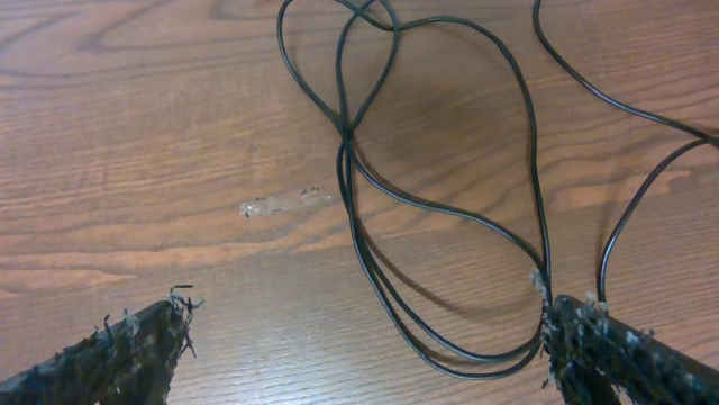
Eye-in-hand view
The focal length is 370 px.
[request] For this frame, decide whether the end effector is aligned with the small whitish scuff at [293, 200] to within 2in. Write 1 for yes and 0 for no.
[reply] 0
[request] find the forward offset of the small whitish scuff at [293, 200] from the fingertips along the approach axis
In inches, please.
[reply] 8.7
